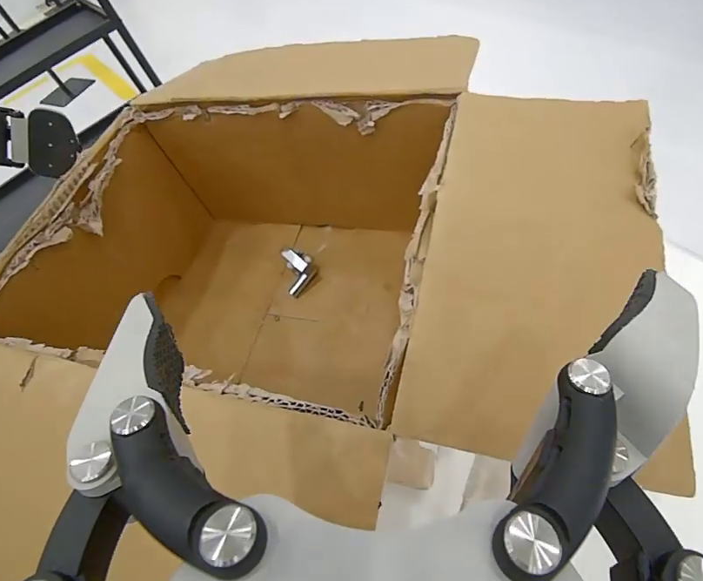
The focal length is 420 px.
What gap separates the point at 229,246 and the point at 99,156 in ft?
0.477

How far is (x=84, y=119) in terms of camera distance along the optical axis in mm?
2085

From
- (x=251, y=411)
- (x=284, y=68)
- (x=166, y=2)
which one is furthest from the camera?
(x=166, y=2)

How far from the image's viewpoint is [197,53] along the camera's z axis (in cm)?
221.7

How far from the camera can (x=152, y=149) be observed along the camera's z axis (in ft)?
1.334

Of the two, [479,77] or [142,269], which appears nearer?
[142,269]

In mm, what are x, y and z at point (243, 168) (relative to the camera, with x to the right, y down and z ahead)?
(-106, -114, 404)

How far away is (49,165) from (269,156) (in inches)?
7.33

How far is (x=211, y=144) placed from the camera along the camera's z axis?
387 mm

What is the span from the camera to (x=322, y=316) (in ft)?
1.294

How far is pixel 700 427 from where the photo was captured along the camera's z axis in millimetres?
270

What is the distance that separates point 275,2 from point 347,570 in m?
2.927

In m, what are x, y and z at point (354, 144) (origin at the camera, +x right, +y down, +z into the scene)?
(-0.001, -0.118, 0.339)

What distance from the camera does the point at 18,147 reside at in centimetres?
37.0

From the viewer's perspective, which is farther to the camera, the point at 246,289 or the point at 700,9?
the point at 700,9

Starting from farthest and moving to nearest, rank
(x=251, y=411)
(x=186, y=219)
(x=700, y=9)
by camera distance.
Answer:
(x=700, y=9) → (x=186, y=219) → (x=251, y=411)

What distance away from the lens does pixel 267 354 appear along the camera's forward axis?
391 mm

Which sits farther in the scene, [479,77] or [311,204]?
[479,77]

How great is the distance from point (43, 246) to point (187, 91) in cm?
17.2

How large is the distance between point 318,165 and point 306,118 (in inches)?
1.89

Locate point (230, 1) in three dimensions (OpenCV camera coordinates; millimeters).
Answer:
(-779, -1782, 2519)

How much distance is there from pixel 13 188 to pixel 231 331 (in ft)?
4.687

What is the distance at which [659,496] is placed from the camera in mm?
261
